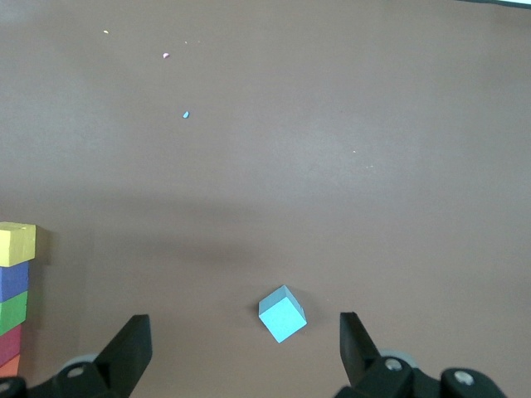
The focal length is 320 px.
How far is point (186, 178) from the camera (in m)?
0.58
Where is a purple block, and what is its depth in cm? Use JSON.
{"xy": [13, 277], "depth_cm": 55.6}
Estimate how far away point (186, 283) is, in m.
0.59
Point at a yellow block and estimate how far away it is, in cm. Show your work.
Pixel: (17, 236)
Opposite edges: (17, 223), (17, 263)
Size in pixels = 263 - 223 = 40 px
Physical size ≈ 7.0 cm
Distance from the camera = focal length * physical size / size in pixels = 320 * 7.0 / 40 = 56.0 cm
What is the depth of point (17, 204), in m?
0.58
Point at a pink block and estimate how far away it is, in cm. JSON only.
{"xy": [13, 344], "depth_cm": 58.0}
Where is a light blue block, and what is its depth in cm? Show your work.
Pixel: (280, 313)
Opposite edges: (269, 296), (294, 332)
Size in pixels = sqrt((294 - 269)^2 + (332 - 296)^2) = 44 px
Physical size ≈ 7.4 cm
Distance from the camera = focal length * physical size / size in pixels = 320 * 7.4 / 44 = 53.8 cm
